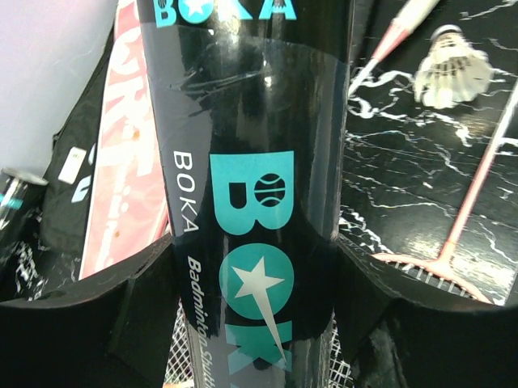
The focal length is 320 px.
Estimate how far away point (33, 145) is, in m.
0.561
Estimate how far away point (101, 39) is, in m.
0.597
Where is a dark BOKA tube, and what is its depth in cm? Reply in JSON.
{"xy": [248, 76], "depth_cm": 7.9}
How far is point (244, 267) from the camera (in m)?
0.099
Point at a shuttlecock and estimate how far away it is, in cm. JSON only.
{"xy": [454, 74], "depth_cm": 31.8}
